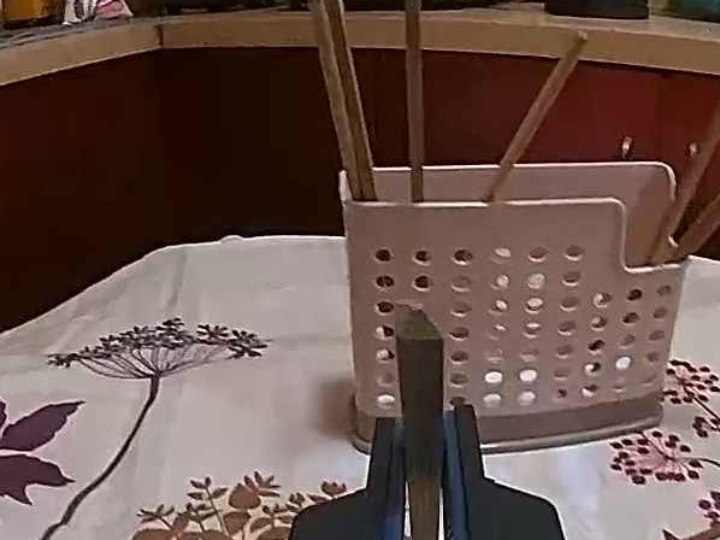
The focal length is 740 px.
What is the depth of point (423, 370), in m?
0.105
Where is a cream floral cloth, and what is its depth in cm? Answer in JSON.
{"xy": [96, 464], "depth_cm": 38.1}
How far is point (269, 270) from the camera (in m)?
0.675
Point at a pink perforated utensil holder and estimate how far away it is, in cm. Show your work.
Pixel: (558, 334)
Endpoints: (351, 310), (680, 302)
Apparent size = √((680 - 351)² + (310 - 302)²) = 329 px
Real size ≈ 18.0 cm
Depth = focal length × real size / apparent size = 740 × 18.0 / 329 = 40.5 cm
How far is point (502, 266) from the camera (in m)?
0.363
